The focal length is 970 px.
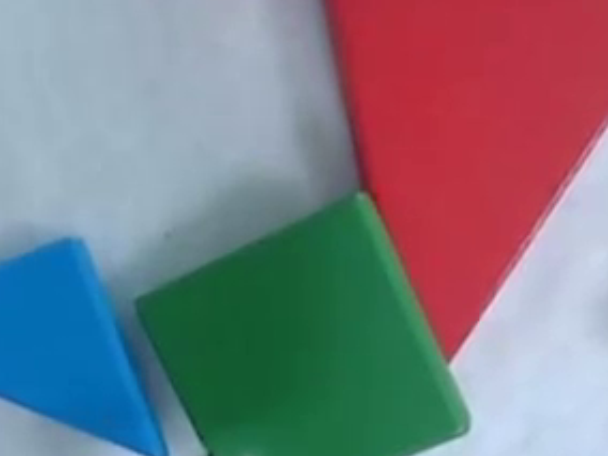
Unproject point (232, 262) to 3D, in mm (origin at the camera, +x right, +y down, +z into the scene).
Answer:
(-9, 4, 125)

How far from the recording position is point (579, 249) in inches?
5.52

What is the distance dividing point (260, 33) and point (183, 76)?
12mm

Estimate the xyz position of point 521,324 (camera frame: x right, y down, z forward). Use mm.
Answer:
(31, 14, 140)

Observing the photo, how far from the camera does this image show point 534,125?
13.2 centimetres

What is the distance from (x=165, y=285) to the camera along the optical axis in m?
0.126

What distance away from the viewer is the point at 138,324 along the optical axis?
0.132m

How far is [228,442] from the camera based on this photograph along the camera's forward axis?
12.5cm

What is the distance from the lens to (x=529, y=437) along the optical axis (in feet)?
0.463

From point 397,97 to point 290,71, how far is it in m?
0.015

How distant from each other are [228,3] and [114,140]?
0.024m

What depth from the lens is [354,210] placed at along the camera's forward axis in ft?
0.411

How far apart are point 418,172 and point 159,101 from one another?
1.42 inches

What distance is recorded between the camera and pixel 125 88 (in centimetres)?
13.2

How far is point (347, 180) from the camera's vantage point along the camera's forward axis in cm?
13.6

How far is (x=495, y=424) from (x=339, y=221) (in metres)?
0.040

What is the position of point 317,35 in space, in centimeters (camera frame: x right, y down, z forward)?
(0.2, -2.6, 13.5)
